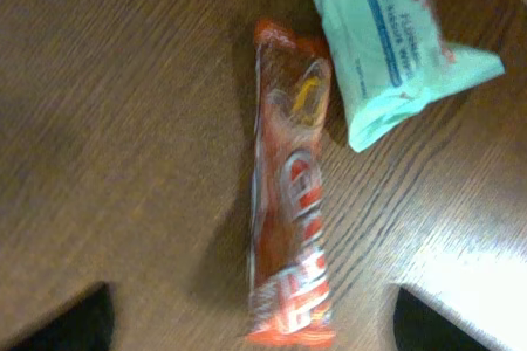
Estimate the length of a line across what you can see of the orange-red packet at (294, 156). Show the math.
Physical span ≈ 17.1 cm
Endpoints: (290, 344), (297, 38)
Span in pixels = sqrt((297 - 290)^2 + (344 - 38)^2) = 306 px
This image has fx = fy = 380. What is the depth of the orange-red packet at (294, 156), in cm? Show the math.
Depth = focal length * physical span / span in pixels = 380 * 17.1 / 306 = 21.2 cm
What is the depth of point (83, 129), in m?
0.221
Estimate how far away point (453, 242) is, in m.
0.248
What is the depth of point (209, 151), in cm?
23.0
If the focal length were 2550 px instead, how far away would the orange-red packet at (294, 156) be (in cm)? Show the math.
Depth = focal length * physical span / span in pixels = 2550 * 17.1 / 306 = 142.5 cm
